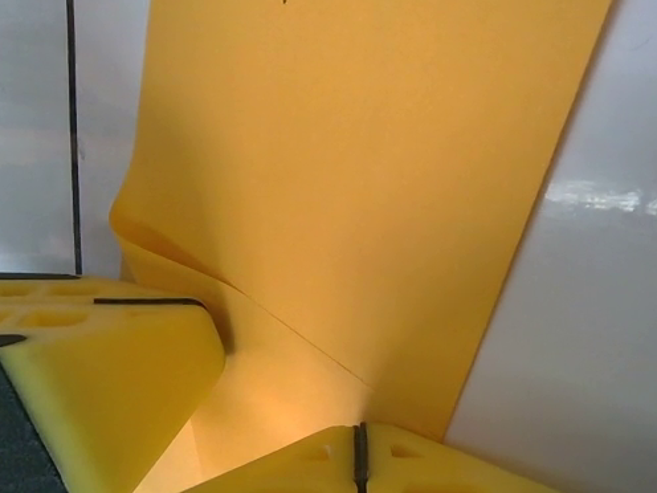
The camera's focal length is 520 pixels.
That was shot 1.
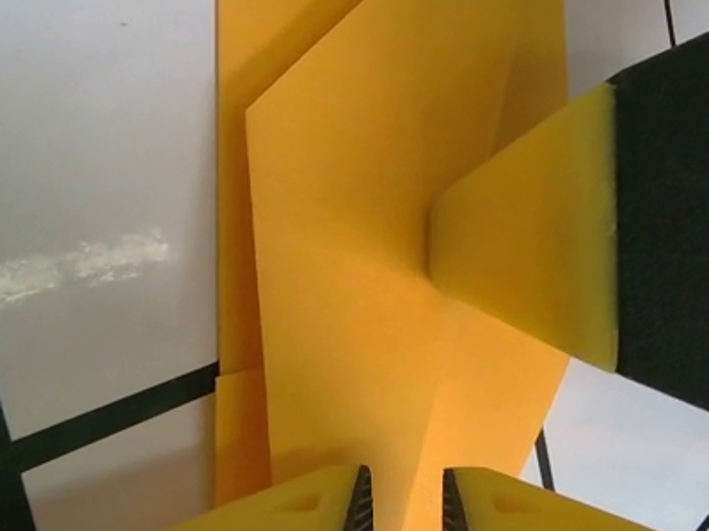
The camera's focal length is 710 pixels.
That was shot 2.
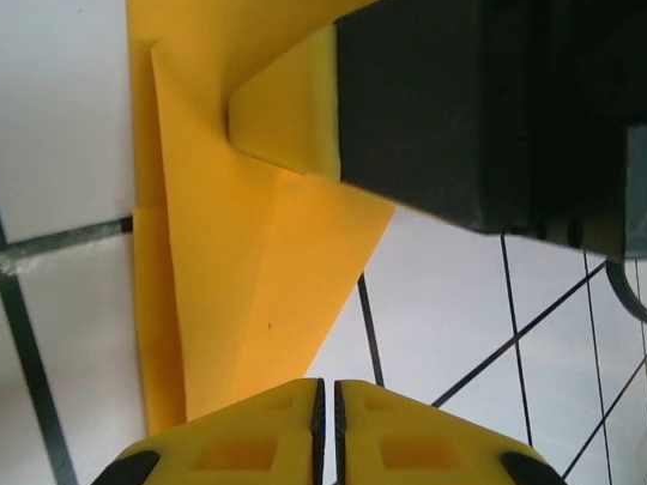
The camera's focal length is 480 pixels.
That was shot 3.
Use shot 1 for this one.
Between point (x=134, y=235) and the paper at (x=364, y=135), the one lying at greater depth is point (x=134, y=235).
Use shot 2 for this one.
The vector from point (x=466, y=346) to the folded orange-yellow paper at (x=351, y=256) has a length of 35 mm.
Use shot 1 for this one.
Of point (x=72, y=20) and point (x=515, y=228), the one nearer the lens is point (x=515, y=228).
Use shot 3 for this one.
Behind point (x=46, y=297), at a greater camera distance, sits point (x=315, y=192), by 50 mm.
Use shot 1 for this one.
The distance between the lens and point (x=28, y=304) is 104 mm.
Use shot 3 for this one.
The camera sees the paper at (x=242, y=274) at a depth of 134 mm.
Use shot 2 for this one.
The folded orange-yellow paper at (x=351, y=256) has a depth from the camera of 113 mm.
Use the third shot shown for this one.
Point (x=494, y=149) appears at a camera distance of 106 mm.
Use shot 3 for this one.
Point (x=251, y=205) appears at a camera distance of 135 mm.
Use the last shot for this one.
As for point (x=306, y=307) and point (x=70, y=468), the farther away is point (x=306, y=307).
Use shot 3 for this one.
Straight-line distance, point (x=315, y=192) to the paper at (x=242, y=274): 37 mm.
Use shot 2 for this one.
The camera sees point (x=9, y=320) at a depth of 85 mm.
